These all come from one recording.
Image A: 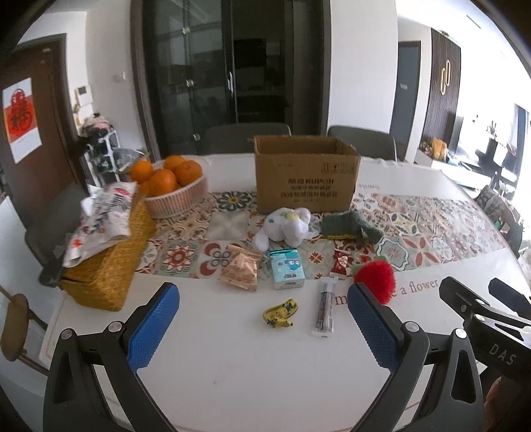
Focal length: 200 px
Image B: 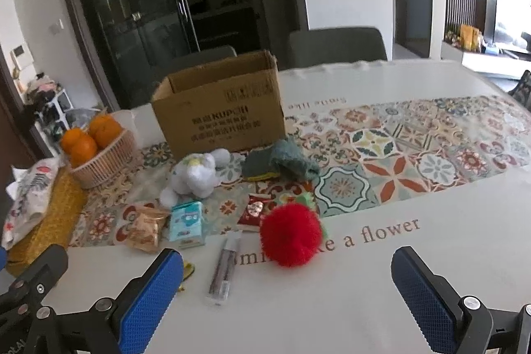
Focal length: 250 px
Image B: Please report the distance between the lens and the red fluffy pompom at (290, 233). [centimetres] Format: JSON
{"estimate_cm": 29.1}
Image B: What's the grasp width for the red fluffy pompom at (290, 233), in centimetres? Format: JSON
{"estimate_cm": 7.6}
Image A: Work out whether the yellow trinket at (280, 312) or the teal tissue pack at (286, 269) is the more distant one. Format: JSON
{"estimate": "teal tissue pack"}
